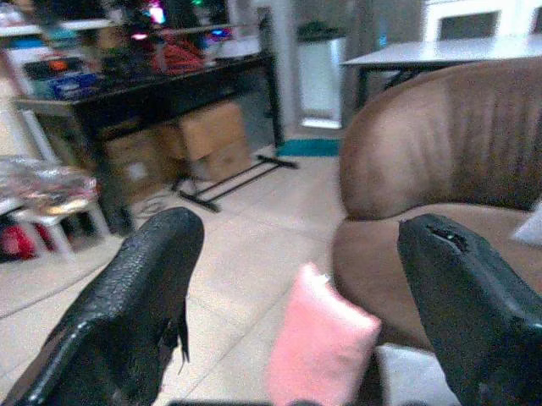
the surface at (498, 305) observed depth:
6.2 cm
the pink pillow at (322, 347) camera range:
75.0 cm
the surface at (475, 385) camera distance:
7.0 cm
dist the pink pillow at (322, 347) to the surface at (475, 385):
73.6 cm
how much farther the surface at (246, 361) is than the surface at (91, 301):
97.9 cm
camera depth of the surface at (257, 353):
105.5 cm
